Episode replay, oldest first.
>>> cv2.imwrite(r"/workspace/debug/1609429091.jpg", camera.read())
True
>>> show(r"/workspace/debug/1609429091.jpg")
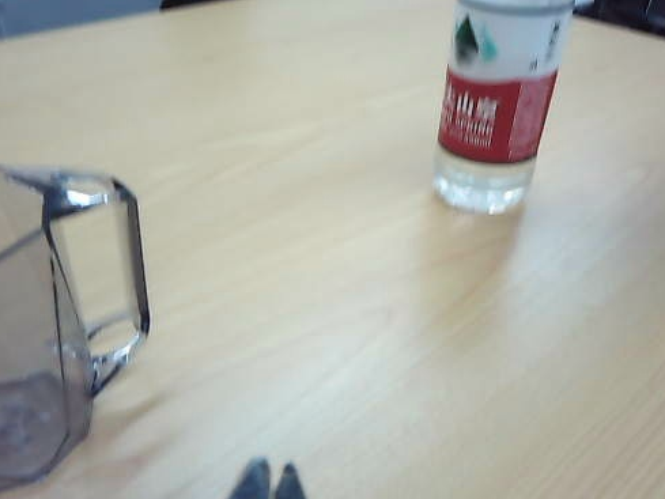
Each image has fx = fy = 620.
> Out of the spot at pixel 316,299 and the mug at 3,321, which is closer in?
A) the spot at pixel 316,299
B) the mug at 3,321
B) the mug at 3,321
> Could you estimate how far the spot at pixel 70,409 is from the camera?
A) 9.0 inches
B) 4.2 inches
A) 9.0 inches
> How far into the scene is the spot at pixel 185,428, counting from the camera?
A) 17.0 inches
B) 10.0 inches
B) 10.0 inches
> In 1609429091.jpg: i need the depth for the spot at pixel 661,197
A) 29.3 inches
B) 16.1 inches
B) 16.1 inches
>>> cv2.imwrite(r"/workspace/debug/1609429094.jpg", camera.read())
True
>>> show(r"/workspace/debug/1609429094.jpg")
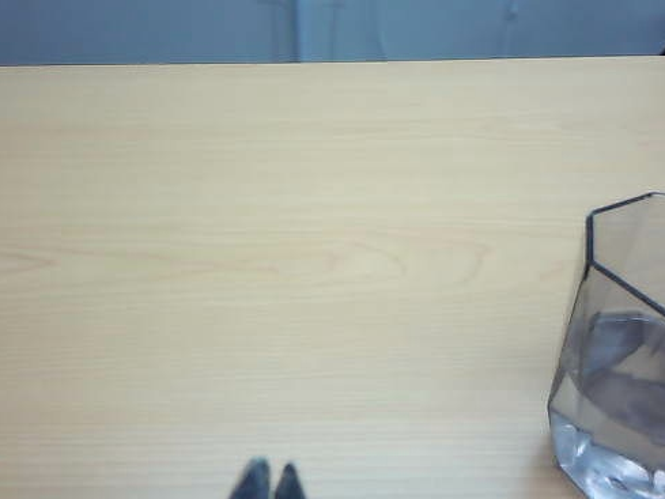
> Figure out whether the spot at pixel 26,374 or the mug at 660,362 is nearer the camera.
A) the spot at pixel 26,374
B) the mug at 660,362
B) the mug at 660,362
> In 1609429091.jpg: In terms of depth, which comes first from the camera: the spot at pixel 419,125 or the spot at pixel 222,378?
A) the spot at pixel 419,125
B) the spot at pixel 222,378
B) the spot at pixel 222,378
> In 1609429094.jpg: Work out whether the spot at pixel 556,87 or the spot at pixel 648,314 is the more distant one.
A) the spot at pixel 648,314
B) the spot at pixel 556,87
B) the spot at pixel 556,87
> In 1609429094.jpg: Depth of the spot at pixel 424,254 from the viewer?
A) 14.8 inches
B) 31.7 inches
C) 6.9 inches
A) 14.8 inches
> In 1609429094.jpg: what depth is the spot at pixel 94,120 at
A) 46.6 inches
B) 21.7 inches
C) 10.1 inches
B) 21.7 inches
